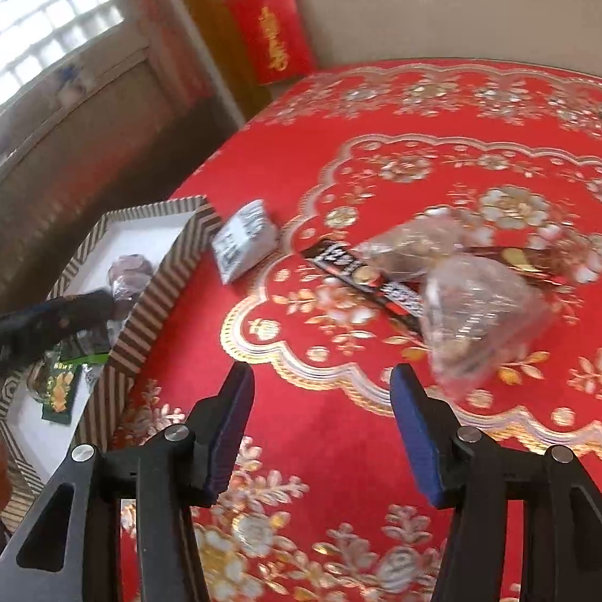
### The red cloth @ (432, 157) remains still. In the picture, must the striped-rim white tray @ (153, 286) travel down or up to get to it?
up

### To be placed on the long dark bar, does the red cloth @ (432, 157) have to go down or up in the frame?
down

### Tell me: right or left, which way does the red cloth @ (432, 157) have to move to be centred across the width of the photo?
left

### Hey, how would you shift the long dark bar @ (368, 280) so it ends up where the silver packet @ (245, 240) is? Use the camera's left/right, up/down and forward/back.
left by 9.1 centimetres; up by 3.4 centimetres; forward by 4.8 centimetres

